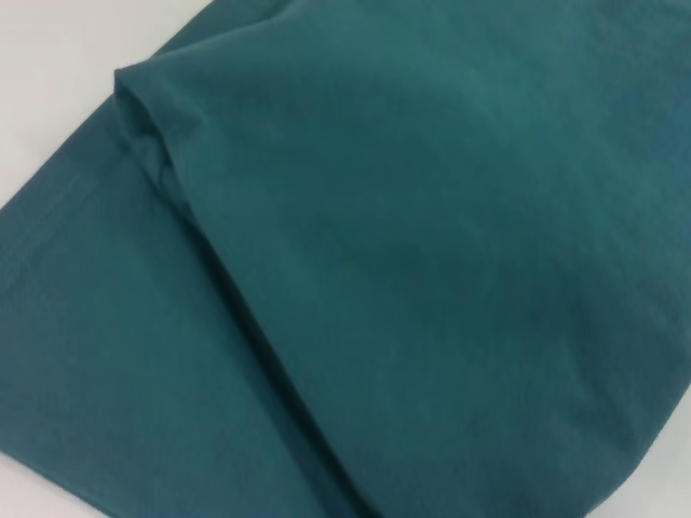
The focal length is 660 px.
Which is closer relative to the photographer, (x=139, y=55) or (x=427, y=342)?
(x=427, y=342)

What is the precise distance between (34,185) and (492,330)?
0.533 feet

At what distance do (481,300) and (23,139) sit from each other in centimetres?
16.7

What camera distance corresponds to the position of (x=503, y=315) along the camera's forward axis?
0.217 metres

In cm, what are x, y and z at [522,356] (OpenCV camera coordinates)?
(5.9, 3.0, 21.3)

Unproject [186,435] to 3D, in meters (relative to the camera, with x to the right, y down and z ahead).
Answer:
(-0.046, 0.052, 0.198)

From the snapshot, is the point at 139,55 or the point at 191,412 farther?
the point at 139,55

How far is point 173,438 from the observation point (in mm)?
198

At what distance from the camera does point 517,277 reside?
0.719 ft

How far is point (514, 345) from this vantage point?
0.214 meters

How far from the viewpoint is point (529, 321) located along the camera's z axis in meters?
0.216

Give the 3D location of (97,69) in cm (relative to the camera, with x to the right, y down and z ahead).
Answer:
(-9.1, -7.3, 25.0)

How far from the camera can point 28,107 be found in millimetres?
239

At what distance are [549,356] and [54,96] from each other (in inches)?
7.71

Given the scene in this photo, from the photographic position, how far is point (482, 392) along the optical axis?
20.8 cm

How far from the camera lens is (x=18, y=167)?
22.7 cm

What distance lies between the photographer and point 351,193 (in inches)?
8.95

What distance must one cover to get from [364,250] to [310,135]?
48 millimetres
